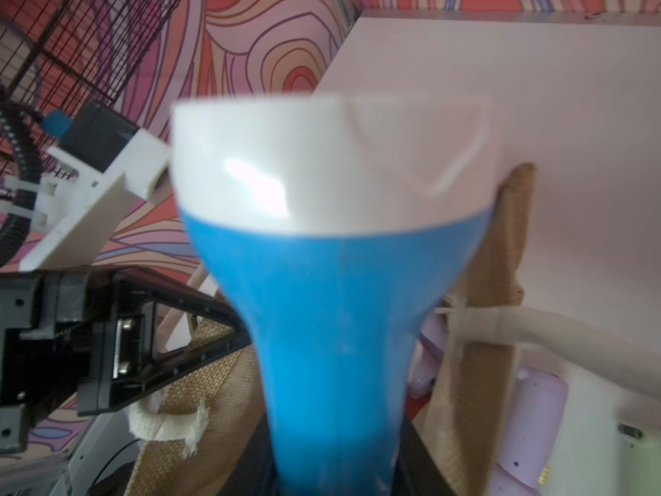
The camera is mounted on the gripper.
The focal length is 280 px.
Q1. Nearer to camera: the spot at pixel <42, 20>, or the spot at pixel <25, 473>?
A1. the spot at pixel <42, 20>

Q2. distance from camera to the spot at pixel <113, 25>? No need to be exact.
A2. 36 cm

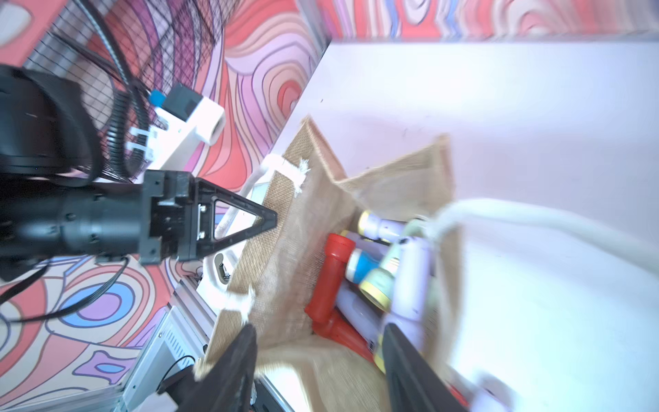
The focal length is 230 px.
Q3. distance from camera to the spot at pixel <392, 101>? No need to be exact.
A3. 51 cm

